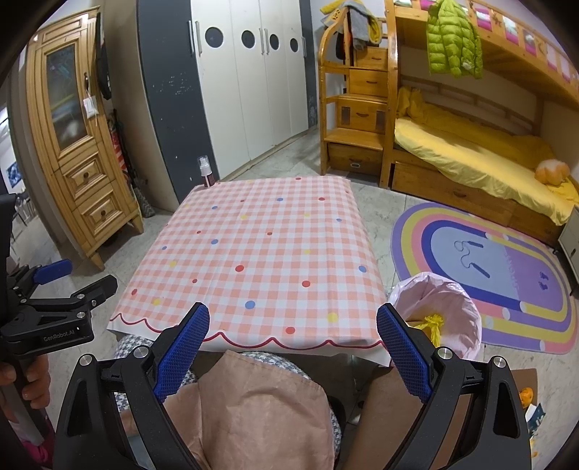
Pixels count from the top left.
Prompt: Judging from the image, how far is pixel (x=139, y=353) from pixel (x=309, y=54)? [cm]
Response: About 292cm.

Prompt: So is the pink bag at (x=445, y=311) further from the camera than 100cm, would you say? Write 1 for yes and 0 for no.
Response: 0

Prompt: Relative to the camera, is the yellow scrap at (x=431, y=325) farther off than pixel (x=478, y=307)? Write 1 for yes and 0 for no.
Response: 0

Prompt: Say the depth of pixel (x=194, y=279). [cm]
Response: Somewhere near 35cm.

